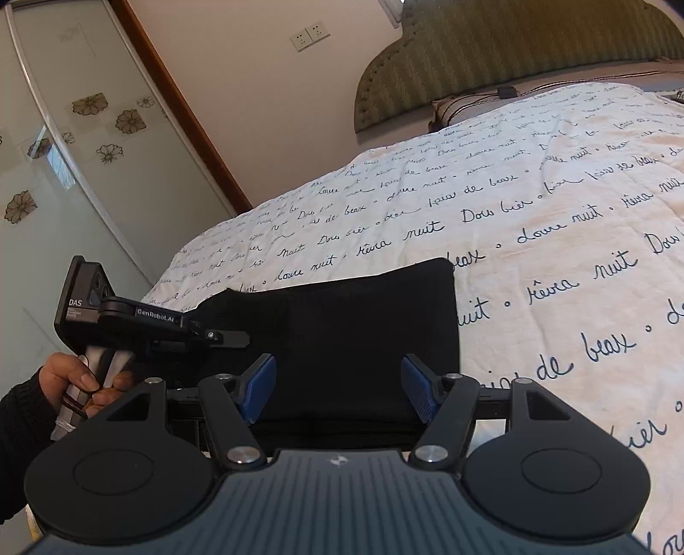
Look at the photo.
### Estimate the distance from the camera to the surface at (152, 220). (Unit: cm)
117.4

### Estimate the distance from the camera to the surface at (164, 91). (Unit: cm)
132.4

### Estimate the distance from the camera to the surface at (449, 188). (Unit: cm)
38.0

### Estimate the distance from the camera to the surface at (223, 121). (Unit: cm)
142.7

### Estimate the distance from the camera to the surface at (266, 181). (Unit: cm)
157.7

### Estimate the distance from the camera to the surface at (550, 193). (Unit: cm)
26.9

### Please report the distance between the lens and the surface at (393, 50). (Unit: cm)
106.6

